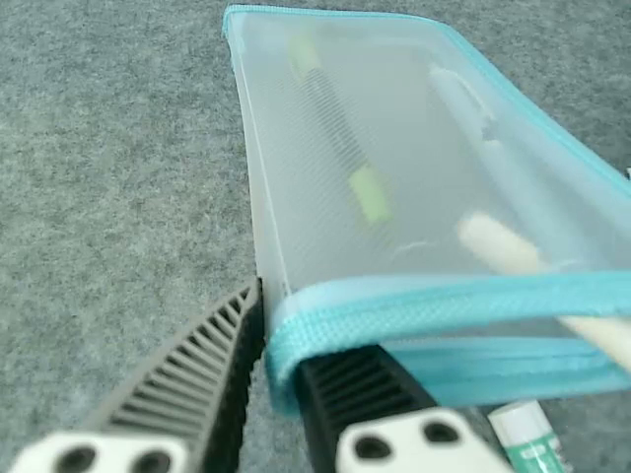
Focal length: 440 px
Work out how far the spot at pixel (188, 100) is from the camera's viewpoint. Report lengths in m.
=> 0.228 metres
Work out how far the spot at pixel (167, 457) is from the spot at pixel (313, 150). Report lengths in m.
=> 0.150 metres
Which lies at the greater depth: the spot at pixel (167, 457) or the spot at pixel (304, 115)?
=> the spot at pixel (304, 115)
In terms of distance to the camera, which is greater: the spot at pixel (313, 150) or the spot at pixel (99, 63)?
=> the spot at pixel (99, 63)
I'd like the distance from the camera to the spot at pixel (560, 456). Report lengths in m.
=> 0.163 metres
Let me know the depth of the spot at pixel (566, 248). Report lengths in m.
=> 0.186 metres
